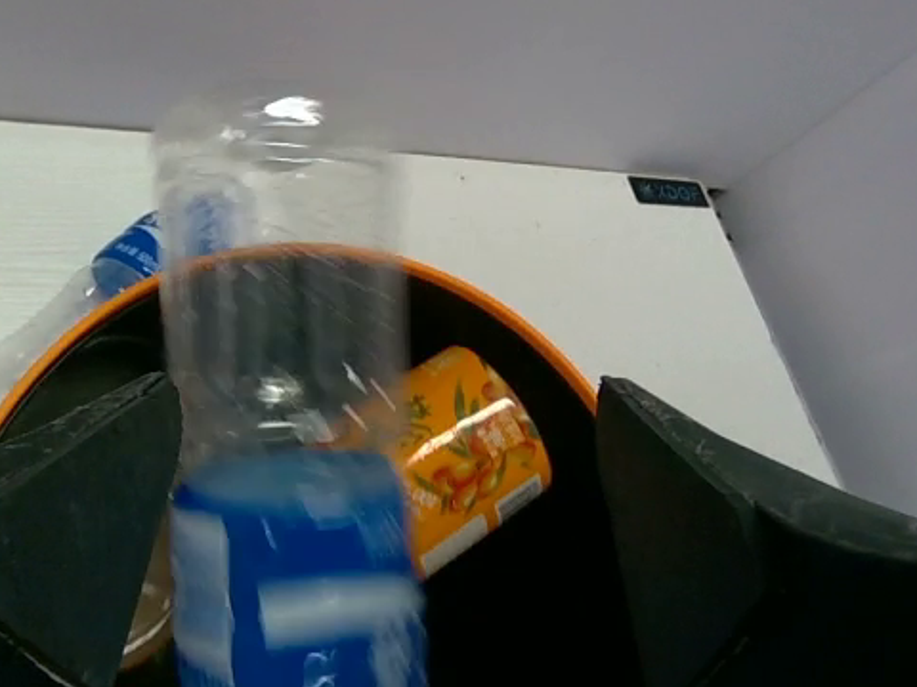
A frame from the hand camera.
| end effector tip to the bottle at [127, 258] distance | 13 inches |
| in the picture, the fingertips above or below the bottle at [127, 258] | below |
